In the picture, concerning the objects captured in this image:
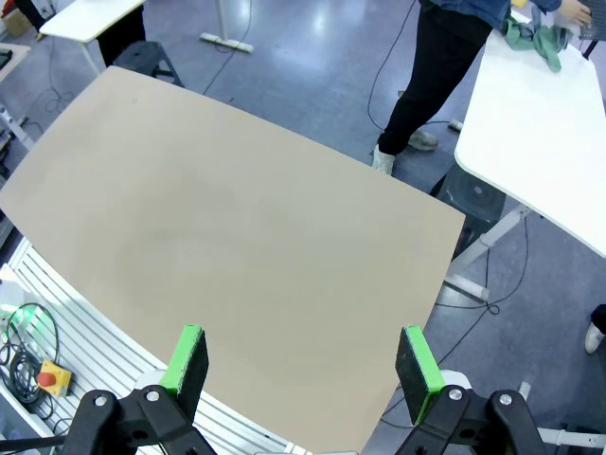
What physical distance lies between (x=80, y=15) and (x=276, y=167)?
141.1cm

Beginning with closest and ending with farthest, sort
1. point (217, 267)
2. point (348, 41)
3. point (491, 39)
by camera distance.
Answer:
point (217, 267)
point (491, 39)
point (348, 41)

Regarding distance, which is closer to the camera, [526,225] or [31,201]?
[31,201]

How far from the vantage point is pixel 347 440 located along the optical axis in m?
0.552

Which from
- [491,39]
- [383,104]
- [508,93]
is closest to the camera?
[508,93]

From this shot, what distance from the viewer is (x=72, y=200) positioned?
73.9cm

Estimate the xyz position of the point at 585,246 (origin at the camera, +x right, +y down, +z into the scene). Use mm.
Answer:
(1773, 75, 1653)

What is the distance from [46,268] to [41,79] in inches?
105.62

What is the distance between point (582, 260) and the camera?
161.9cm

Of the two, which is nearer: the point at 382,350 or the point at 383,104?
the point at 382,350

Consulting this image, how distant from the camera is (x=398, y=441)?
1299mm

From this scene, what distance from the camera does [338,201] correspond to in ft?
2.445

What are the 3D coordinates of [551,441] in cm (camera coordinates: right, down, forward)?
(96.9, 81.1, 91.4)

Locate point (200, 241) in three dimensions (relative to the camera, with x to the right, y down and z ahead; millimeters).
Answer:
(-221, 13, 701)

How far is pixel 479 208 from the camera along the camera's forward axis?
1.261m

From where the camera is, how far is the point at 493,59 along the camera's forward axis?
100.3cm

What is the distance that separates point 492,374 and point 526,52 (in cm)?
146.4

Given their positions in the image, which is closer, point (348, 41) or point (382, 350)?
point (382, 350)

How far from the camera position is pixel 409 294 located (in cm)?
66.5

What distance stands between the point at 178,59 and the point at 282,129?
1975mm

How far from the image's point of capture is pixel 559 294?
154.2 cm

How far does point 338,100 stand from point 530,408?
2.093 metres

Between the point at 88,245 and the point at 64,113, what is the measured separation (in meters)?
0.524
